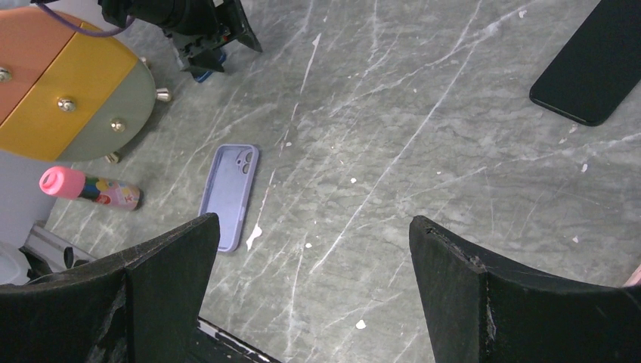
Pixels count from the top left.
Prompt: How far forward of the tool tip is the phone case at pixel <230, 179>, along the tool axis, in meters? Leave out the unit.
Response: 0.225

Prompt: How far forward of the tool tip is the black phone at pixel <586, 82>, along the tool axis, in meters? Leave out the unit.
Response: 0.194

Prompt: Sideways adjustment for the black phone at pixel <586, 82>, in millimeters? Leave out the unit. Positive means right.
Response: +257

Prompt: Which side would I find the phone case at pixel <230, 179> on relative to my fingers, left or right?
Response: left

